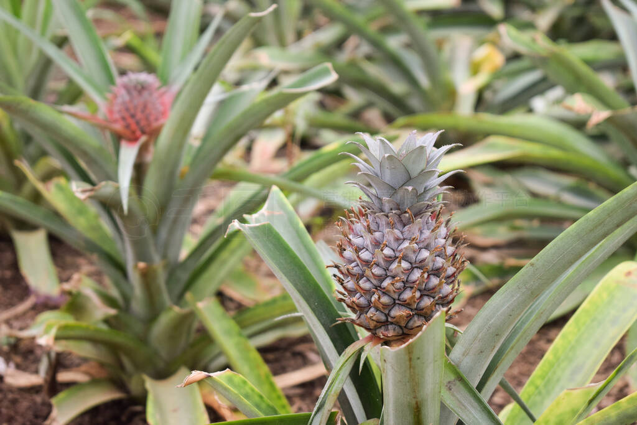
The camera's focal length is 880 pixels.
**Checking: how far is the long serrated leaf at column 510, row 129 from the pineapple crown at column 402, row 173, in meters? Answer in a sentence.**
As the crow flies, the long serrated leaf at column 510, row 129 to the pineapple crown at column 402, row 173 is 0.684 m.

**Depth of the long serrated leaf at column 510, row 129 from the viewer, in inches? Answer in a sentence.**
From where the picture was taken, the long serrated leaf at column 510, row 129 is about 57.3 in away.

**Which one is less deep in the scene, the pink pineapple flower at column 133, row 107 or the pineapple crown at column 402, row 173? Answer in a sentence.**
Measured from the camera, the closer of the pink pineapple flower at column 133, row 107 and the pineapple crown at column 402, row 173 is the pineapple crown.

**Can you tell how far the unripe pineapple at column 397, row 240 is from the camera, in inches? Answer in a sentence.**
The unripe pineapple at column 397, row 240 has a depth from the camera of 32.5 in.

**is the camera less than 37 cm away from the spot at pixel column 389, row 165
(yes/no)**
no

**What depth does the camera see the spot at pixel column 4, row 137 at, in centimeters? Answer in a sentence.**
From where the picture was taken, the spot at pixel column 4, row 137 is about 138.8 cm away.

